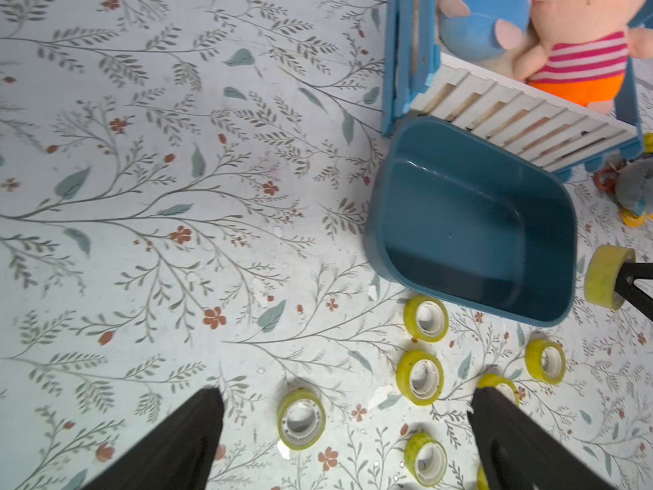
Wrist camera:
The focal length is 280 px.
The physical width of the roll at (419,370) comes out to 2.1 inches.
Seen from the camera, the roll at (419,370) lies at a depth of 12.0 inches.
